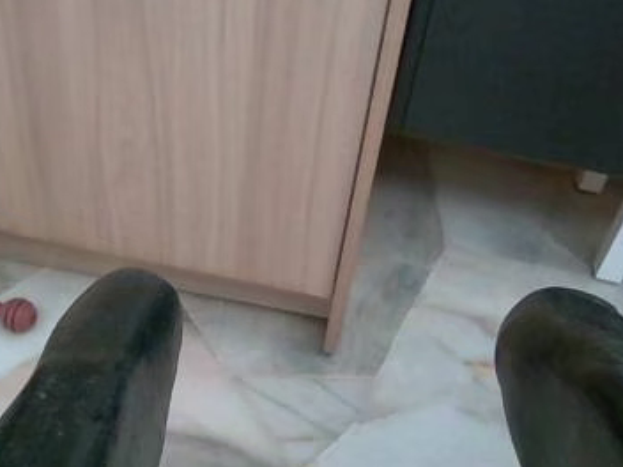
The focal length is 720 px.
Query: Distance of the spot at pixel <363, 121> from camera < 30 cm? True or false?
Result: false
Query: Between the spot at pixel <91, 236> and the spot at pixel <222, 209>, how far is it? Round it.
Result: about 16 cm
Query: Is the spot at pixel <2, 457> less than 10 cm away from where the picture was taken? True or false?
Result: true
